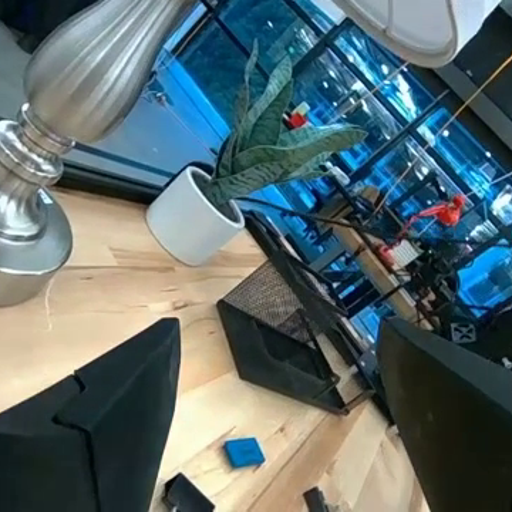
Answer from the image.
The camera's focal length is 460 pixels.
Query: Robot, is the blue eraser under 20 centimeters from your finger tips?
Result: no
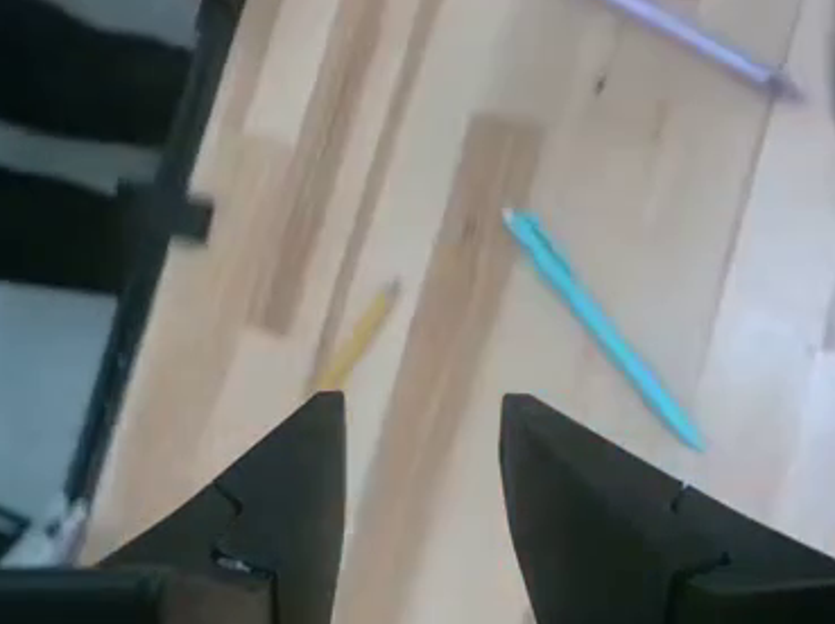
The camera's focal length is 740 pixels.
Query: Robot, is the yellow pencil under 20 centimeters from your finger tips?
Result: no
